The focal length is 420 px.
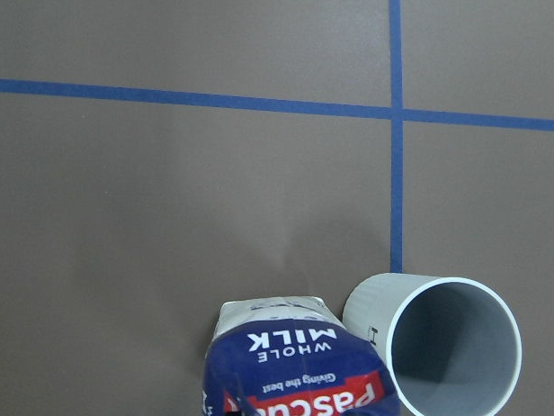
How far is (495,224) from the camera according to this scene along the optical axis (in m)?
0.349

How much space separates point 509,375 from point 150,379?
23.5 cm

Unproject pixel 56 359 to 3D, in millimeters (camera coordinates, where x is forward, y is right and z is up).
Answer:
(293, -155, -107)

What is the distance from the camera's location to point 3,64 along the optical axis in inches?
12.00

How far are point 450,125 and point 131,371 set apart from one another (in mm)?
315

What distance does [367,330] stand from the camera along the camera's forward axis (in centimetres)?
26.4

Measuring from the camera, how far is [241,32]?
1.089ft

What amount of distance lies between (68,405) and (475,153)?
368 millimetres

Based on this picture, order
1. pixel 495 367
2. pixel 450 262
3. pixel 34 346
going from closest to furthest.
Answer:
pixel 495 367, pixel 34 346, pixel 450 262

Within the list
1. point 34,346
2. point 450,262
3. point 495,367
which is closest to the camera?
point 495,367

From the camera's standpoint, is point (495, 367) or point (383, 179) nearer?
point (495, 367)

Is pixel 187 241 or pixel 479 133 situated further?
pixel 479 133

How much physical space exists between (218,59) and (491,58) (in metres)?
0.234

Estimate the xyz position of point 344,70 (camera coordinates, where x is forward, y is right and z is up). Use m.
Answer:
(0.342, 0.055, 0.112)

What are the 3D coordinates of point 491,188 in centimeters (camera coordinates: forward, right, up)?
(35.2, 18.0, 1.6)

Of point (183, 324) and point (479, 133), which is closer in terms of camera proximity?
point (183, 324)

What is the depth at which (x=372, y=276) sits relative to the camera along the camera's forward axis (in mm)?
323

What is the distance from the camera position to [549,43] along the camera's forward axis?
0.371 m

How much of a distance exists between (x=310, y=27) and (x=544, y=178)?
0.237m

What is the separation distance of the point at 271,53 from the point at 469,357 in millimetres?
264

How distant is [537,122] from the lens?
36.3 centimetres

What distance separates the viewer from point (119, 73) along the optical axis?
316 millimetres

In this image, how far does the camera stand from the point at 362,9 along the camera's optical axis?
34.9 cm
